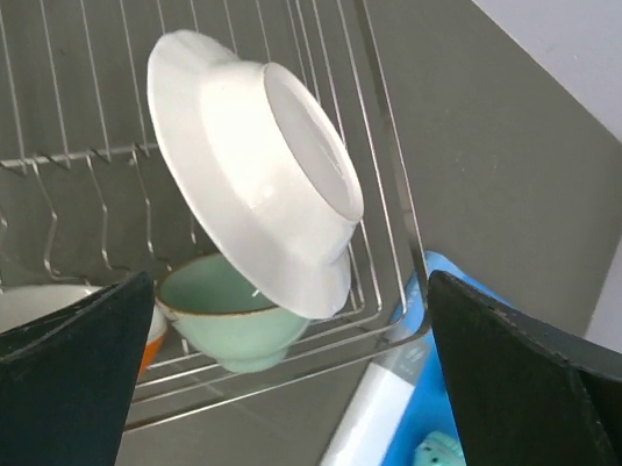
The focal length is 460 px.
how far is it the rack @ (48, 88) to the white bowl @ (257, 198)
9.8 in.
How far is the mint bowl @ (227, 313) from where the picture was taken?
10.5 in.
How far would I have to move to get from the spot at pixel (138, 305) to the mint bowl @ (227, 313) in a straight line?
5.3 in.
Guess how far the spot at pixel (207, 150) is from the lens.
9.0 in.
